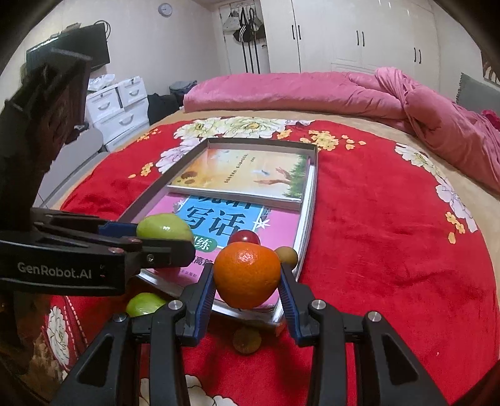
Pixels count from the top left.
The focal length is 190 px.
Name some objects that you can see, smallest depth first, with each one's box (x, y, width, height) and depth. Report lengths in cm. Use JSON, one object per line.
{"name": "brown round fruit", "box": [233, 327, 29, 28], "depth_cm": 12.5}
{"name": "green fruit", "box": [136, 213, 58, 29], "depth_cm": 13.0}
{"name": "green fruit", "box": [126, 293, 41, 24], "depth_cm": 13.1}
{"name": "brown round fruit", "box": [275, 246, 23, 24], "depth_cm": 16.1}
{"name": "pink book", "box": [147, 194, 153, 116], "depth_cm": 23.3}
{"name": "shallow rectangular box", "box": [119, 138, 199, 193], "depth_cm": 23.7}
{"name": "white drawer cabinet", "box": [86, 76, 63, 75], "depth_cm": 102.8}

